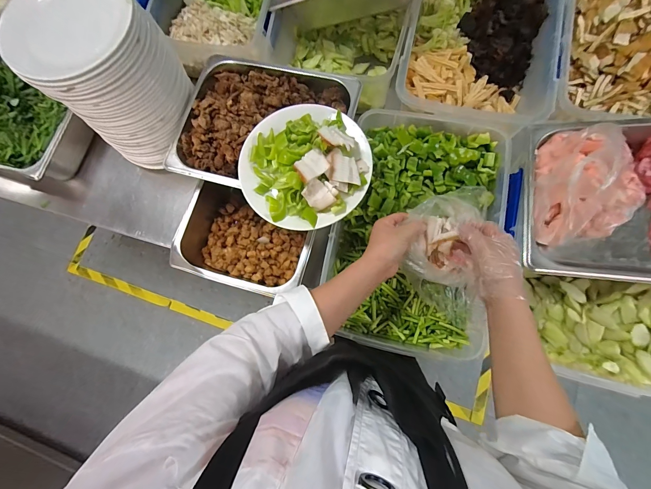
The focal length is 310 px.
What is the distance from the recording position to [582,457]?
282 mm

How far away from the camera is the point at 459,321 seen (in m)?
0.526

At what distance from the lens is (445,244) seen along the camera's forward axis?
1.518 feet

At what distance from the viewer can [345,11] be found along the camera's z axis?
75.1 centimetres

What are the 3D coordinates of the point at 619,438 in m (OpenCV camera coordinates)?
(1.095, 0.721, 1.145)

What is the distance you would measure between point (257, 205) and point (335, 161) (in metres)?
0.143

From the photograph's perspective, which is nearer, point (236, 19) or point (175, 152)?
point (175, 152)

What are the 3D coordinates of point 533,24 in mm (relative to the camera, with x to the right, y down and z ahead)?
(420, -444, 622)

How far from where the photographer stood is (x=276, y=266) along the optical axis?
0.626 meters

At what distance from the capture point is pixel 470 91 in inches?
25.42

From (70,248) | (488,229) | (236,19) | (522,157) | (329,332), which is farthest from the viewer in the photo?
(70,248)

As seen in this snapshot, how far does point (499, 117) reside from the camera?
57.5 centimetres

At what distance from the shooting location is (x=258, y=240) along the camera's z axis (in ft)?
2.096

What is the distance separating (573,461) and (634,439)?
1.324 m

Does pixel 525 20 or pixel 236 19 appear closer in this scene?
pixel 525 20

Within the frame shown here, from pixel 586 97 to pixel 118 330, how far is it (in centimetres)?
195.2

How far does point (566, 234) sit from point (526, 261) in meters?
0.074

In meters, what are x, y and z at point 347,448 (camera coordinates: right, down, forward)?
(0.016, 0.149, 0.224)

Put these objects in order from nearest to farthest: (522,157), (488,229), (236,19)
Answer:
(488,229), (522,157), (236,19)

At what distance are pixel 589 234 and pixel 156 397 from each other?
2.179 ft

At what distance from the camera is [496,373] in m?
0.381

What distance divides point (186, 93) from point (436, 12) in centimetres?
55.0

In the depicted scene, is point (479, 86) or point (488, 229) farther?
point (479, 86)
